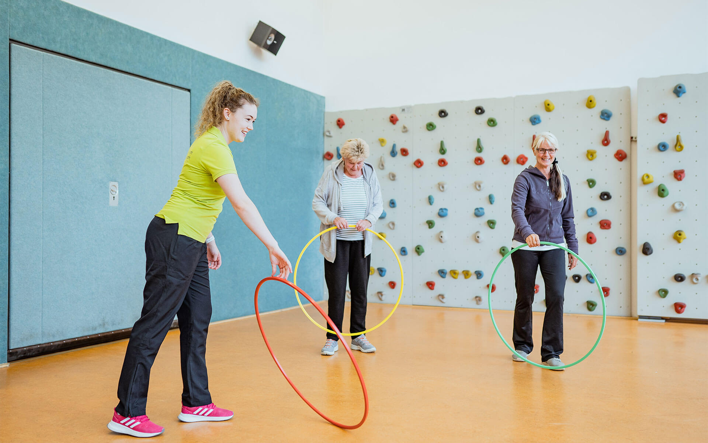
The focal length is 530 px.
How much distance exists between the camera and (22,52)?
11.5 ft

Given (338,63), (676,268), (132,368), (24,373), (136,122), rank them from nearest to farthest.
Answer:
(132,368)
(24,373)
(136,122)
(676,268)
(338,63)

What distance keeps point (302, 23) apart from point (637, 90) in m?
3.85

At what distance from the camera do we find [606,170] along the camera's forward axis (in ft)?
18.1

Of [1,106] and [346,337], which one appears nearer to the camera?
[1,106]

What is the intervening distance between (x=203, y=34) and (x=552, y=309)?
391cm

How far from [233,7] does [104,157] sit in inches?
88.3

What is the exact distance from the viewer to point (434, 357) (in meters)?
3.75

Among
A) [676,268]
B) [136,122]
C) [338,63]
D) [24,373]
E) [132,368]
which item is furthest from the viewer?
[338,63]

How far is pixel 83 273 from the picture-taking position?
3912mm

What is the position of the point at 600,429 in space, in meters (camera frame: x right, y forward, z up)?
(1.10, 2.36, -0.93)

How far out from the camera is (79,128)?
3869 mm

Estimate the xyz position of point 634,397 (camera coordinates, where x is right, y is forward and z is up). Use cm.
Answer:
(149, 282, -93)

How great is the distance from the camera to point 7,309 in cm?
344

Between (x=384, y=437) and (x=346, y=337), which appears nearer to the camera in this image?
(x=384, y=437)

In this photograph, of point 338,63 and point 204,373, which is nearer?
point 204,373

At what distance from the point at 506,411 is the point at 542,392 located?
0.42m

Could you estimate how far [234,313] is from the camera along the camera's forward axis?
5281 millimetres

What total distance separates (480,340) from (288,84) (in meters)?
3.61

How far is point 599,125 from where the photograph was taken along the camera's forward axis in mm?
5520

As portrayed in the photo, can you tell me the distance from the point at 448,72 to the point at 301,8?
6.47 feet

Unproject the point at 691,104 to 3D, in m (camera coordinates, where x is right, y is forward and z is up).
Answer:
(3.25, 5.09, 1.13)

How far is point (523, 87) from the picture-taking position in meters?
5.89
